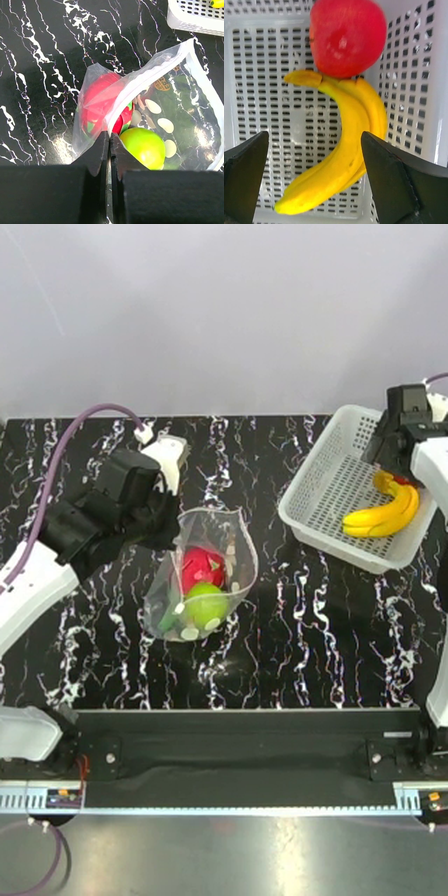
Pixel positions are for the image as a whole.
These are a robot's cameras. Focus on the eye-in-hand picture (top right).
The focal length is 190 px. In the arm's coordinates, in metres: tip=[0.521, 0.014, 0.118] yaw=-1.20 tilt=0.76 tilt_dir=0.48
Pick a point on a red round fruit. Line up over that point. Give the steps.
Red round fruit: pixel (348, 34)
Where the gripper would land: (323, 118)
Gap right in the picture ≈ 0.028 m
Gap up in the picture ≈ 0.083 m
Picture right, in the arm's axes = (cos(yaw), sin(yaw)) = (cos(-1.20), sin(-1.20)) = (0.362, -0.932)
Picture up, in the arm's axes = (-sin(yaw), cos(yaw)) = (0.932, 0.362)
Move = gap right × picture right + gap up × picture up = 0.028 × (0.362, -0.932) + 0.083 × (0.932, 0.362) = (0.087, 0.004) m
New position = tip + move = (0.521, 0.014) + (0.087, 0.004) = (0.608, 0.018) m
Length of the move = √(0.087² + 0.004²) = 0.087 m
Already lined up (within 0.02 m)? 0.087 ≥ 0.02, so no
